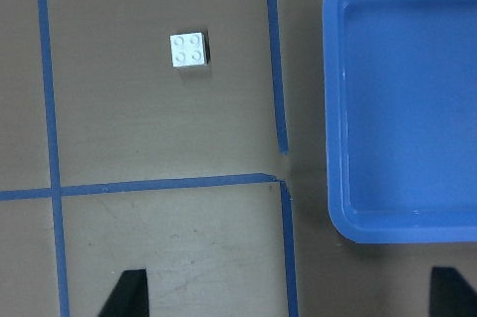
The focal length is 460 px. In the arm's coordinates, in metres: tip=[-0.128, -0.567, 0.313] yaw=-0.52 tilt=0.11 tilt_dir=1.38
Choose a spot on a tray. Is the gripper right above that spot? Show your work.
Tray: at (448, 57)
Spot straight below the gripper: (278, 162)
Error right in the image ≈ 0.174 m
Error up in the image ≈ 0.107 m
Image right, in the arm's axes = (cos(yaw), sin(yaw)) = (cos(-0.52), sin(-0.52)) = (0.868, -0.497)
Image up, in the arm's axes = (-sin(yaw), cos(yaw)) = (0.497, 0.868)
Move = error right × image right + error up × image up = 0.174 × (0.868, -0.497) + 0.107 × (0.497, 0.868) = (0.204, 0.006) m
Goal = tip + move = (-0.128, -0.567) + (0.204, 0.006) = (0.076, -0.561) m
Length of the move = √(0.204² + 0.006²) = 0.204 m
Lined up (within 0.02 m)? 0.204 ≥ 0.02, so no
